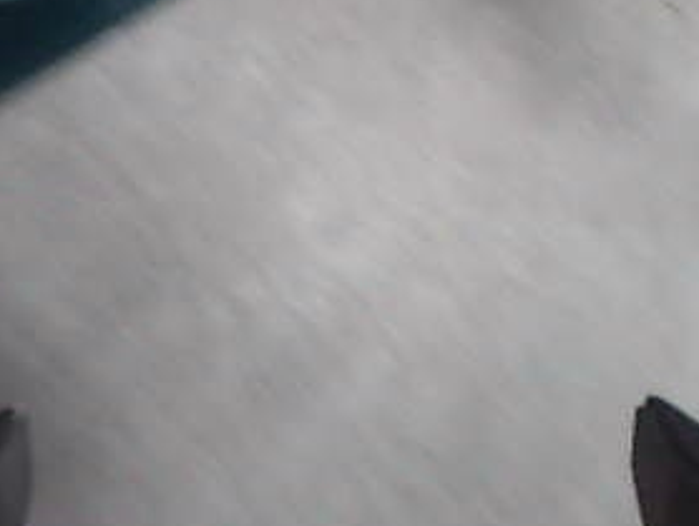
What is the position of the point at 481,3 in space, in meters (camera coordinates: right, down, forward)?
(0.054, -0.105, 0.455)

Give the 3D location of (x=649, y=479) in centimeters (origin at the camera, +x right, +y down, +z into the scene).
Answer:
(3.0, 2.2, 11.9)

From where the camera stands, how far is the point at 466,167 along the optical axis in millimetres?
418

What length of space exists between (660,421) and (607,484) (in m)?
0.279

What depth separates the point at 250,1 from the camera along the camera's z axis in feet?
1.359

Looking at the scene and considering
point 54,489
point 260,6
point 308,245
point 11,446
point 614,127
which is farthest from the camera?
point 614,127

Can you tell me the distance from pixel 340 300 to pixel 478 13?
14.6cm

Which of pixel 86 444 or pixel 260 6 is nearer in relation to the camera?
pixel 86 444

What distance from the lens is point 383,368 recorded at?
14.65 inches

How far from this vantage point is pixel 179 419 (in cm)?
34.2

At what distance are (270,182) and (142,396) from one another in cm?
8.7

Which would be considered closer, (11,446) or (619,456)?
(11,446)

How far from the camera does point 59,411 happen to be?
12.99 inches

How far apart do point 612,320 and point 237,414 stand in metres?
0.145

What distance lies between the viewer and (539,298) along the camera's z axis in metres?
0.405

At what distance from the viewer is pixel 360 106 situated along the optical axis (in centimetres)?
41.2

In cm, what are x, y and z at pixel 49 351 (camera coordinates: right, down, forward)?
(-8.8, 2.5, 33.6)

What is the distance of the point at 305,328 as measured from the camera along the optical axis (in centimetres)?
36.8

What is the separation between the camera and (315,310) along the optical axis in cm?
37.2

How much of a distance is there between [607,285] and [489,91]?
3.39 inches

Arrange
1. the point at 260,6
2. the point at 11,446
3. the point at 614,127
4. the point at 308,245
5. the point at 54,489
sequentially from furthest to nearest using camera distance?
the point at 614,127 → the point at 260,6 → the point at 308,245 → the point at 54,489 → the point at 11,446

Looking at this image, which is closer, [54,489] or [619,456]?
[54,489]

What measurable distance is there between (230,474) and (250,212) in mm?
87
